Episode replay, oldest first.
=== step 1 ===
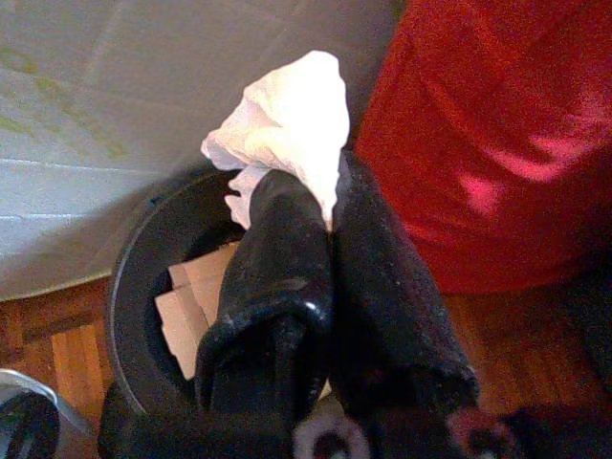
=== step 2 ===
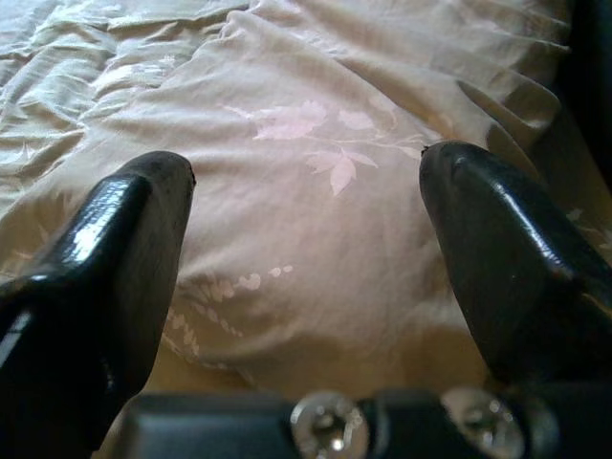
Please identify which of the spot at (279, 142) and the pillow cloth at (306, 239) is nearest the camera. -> The pillow cloth at (306, 239) is closest.
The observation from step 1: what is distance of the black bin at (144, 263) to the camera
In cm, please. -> About 40.8 cm.
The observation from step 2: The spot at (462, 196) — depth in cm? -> Maybe 7.8 cm.
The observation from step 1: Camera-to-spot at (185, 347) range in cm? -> The camera is 43.5 cm from the spot at (185, 347).
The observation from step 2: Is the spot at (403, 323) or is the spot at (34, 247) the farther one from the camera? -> Looks like the spot at (34, 247).
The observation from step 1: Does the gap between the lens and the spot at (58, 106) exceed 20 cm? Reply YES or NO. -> YES.
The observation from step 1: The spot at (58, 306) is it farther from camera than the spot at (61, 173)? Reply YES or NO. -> YES.
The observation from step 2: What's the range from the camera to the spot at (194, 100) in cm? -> Looks like 33.6 cm.
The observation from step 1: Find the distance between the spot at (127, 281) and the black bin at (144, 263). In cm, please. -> ~2.7 cm
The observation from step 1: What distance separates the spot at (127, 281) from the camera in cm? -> That's 38.8 cm.
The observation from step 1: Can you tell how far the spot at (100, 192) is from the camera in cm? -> I'd estimate 37.5 cm.
